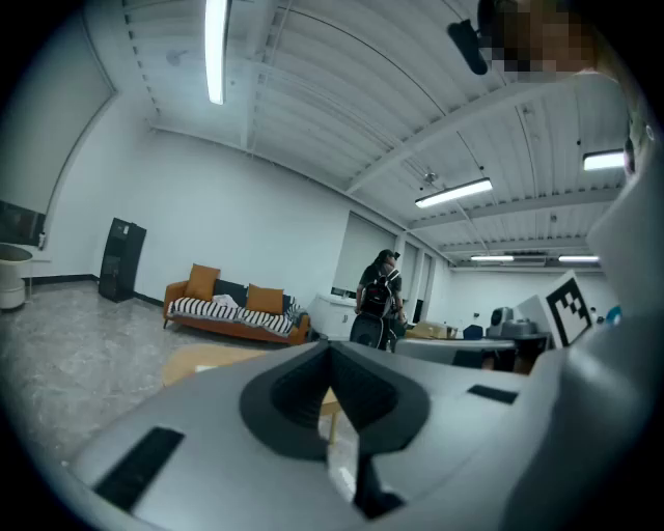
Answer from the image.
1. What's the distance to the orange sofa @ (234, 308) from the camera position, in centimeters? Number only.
175
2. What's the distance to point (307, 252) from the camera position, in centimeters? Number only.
258
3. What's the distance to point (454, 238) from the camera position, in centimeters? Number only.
356
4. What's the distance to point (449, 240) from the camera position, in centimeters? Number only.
379
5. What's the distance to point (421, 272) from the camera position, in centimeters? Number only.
409
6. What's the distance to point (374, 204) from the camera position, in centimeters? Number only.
303
